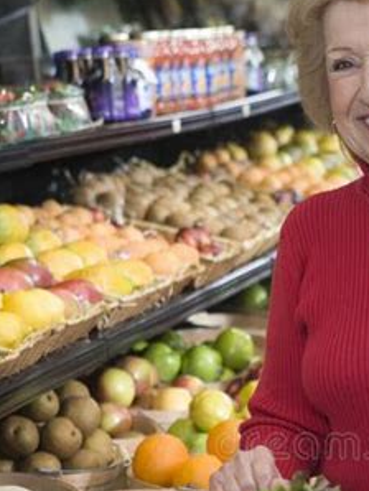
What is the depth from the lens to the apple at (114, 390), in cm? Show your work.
Edges: (117, 367), (117, 406)
Actual span across the view: about 10.4 cm
Span in the image = 406 - 367 = 39 px
Focal length: about 1720 px
Distance from the camera = focal length * actual span / span in the image = 1720 * 10.4 / 39 = 458.7 cm
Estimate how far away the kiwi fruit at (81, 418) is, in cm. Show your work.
Edges: (68, 398), (99, 428)
Actual span across the view: about 10.4 cm
Span in the image = sqrt((99 - 68)^2 + (428 - 398)^2) = 43 px
Distance from the camera = focal length * actual span / span in the image = 1720 * 10.4 / 43 = 416.0 cm
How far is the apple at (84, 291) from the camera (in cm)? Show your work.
Edges: (64, 281), (103, 300)
Actual span across the view: about 9.6 cm
Span in the image = sqrt((103 - 64)^2 + (300 - 281)^2) = 43 px
Distance from the camera = focal length * actual span / span in the image = 1720 * 9.6 / 43 = 384.0 cm
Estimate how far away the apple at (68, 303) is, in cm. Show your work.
Edges: (58, 285), (78, 316)
Actual span across the view: about 8.0 cm
Span in the image = sqrt((78 - 58)^2 + (316 - 285)^2) = 37 px
Distance from the camera = focal length * actual span / span in the image = 1720 * 8.0 / 37 = 371.9 cm
